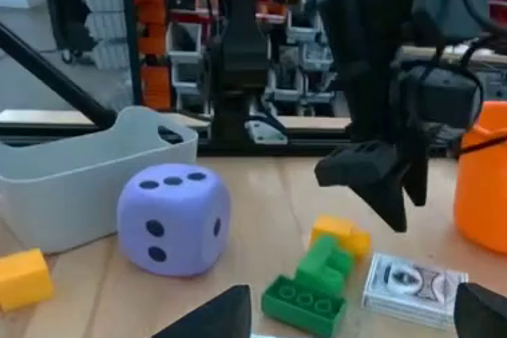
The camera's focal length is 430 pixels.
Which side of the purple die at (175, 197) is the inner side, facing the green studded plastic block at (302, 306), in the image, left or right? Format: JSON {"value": "right"}
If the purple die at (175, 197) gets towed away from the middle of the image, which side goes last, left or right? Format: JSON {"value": "right"}
